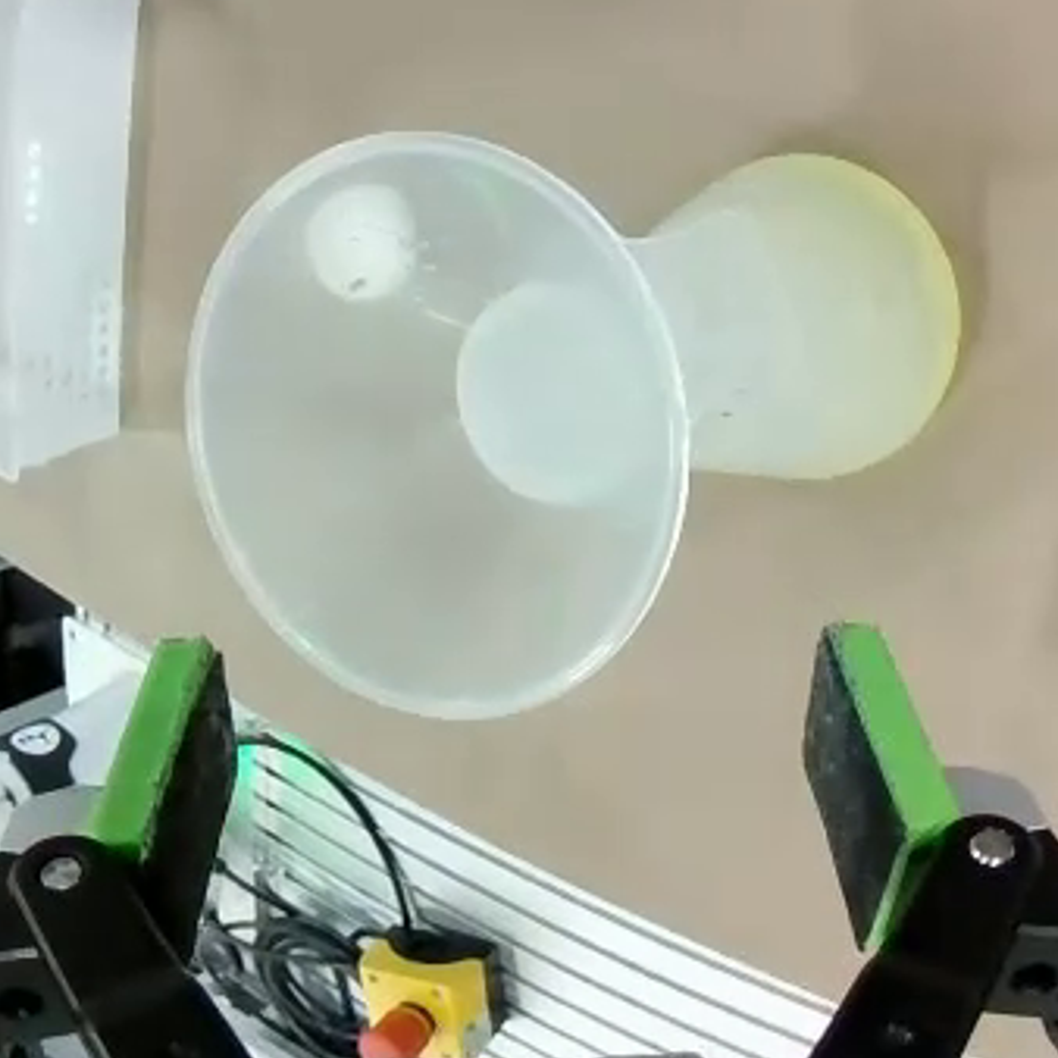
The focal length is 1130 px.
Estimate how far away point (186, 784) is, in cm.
11.4
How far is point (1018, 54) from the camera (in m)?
0.314
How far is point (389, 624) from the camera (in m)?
0.207
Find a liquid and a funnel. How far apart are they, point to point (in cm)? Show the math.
Liquid: at (859, 358), depth ≈ 29.8 cm
Funnel: at (442, 424), depth ≈ 23.8 cm
Gap across the image ≈ 11.3 cm
Depth gap = 29.8 - 23.8 = 6.0 cm
Distance = √(gap across the image² + depth gap²) = √(11.3² + 6.0²) = 12.8 cm
